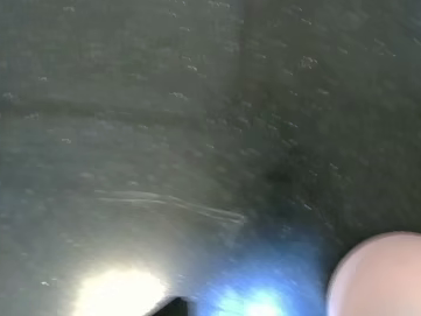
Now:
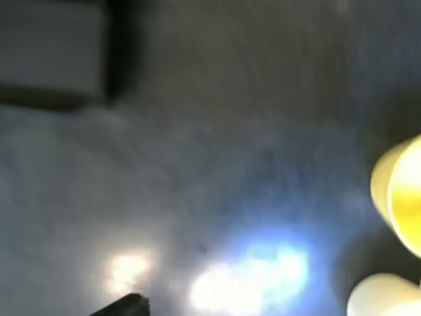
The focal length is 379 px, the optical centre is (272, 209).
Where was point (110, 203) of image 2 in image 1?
out of view
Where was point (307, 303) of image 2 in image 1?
out of view
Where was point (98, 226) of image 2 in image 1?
out of view
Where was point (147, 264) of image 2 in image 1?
out of view
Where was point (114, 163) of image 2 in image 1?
out of view
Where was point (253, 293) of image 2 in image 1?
out of view
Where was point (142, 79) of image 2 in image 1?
out of view
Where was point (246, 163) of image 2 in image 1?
out of view
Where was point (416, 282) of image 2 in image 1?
out of view
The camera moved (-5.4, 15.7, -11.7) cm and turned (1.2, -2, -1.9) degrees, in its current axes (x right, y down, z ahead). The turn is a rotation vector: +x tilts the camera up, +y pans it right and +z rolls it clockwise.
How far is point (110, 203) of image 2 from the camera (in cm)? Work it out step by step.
Match in image 1: out of view, so can't triangulate
Depth ≈ 27.5 cm
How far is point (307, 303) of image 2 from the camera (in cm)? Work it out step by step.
Match in image 1: out of view, so can't triangulate
Depth ≈ 29.6 cm
